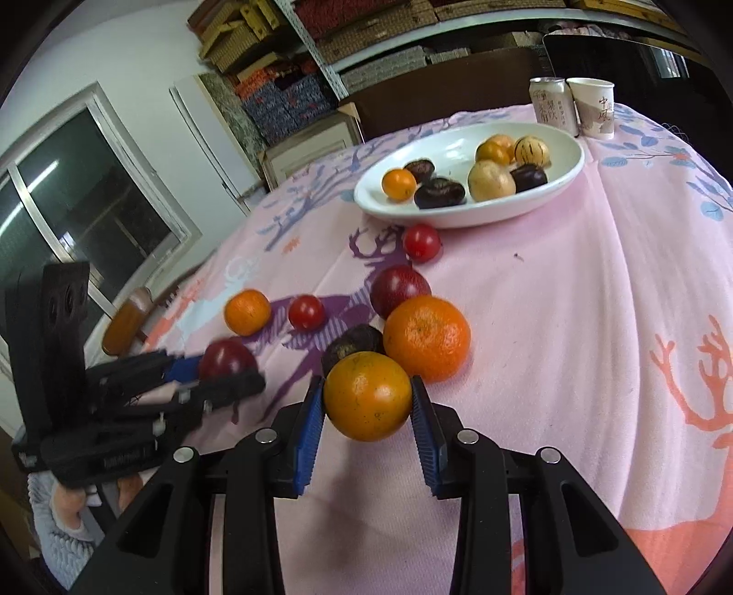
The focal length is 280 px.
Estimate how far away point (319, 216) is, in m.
0.383
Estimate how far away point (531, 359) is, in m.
0.129
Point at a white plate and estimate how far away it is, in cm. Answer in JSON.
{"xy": [566, 181], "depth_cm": 15.7}
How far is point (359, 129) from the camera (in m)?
1.055
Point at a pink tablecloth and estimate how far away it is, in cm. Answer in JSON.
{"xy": [572, 320], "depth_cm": 12.8}
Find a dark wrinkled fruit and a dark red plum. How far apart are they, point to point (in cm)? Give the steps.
Dark wrinkled fruit: at (350, 345), depth ≈ 16.5 cm
Dark red plum: at (400, 289), depth ≈ 16.5 cm
Offset in the image plane ≈ 4.4 cm
Depth offset = 16.5 - 16.5 = 0.0 cm
Straight-line distance = sqrt(offset in the image plane^2 + depth offset^2) = sqrt(4.4^2 + 0.0^2) = 4.4 cm
